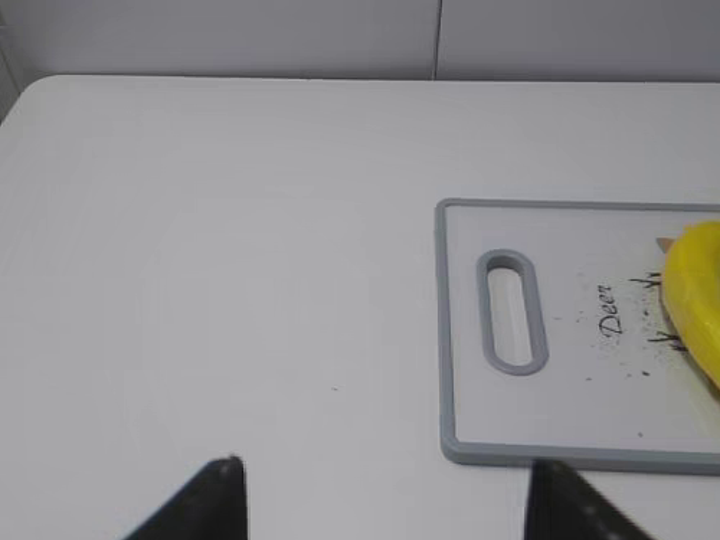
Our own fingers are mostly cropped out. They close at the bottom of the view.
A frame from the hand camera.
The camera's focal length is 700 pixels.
**The cutting board seen at x=468, y=362 sits on which side of the fingers, left or right?**
Right

**Estimate depth: the cutting board seen at x=468, y=362. Spell it out.**
Four hundred thirty-seven millimetres

